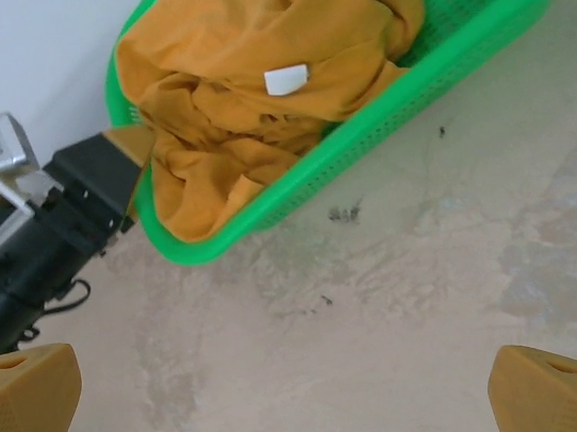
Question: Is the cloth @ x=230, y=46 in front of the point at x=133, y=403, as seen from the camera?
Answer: yes

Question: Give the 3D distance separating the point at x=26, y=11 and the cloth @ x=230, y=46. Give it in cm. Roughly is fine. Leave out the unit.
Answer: 33

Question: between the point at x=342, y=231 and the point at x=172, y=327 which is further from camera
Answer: point at x=172, y=327

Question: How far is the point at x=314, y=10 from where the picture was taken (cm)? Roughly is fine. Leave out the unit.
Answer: 29

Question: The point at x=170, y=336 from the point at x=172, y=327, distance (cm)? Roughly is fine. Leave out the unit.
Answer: 1

